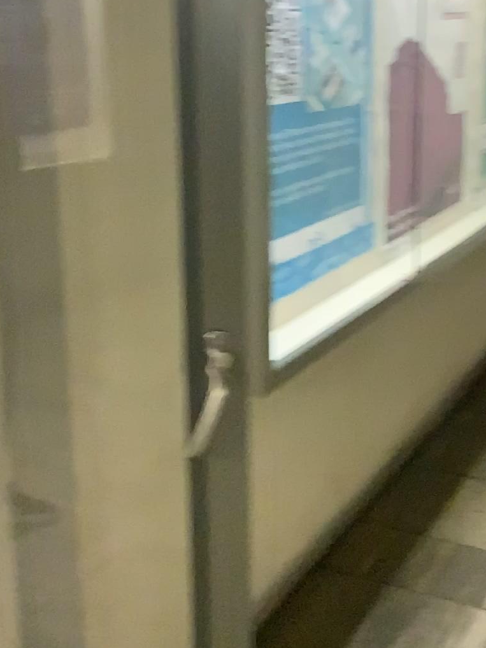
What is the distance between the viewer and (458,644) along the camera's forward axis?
256 cm

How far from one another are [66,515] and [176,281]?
51cm

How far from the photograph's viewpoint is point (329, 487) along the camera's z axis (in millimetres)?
2948

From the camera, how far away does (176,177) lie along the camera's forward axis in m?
1.39

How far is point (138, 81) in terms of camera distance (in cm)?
134

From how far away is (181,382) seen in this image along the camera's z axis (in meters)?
1.56

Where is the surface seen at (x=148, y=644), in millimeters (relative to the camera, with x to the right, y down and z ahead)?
(-193, 656, 2147)

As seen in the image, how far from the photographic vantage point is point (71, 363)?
1720mm

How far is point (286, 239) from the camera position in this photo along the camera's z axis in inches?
94.1

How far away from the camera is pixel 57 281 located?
168 cm

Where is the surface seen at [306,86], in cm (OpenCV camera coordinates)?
(15, -57, 239)

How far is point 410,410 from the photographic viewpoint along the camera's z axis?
350cm

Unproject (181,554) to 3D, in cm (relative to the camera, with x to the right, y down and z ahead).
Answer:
(-13, 48, 219)
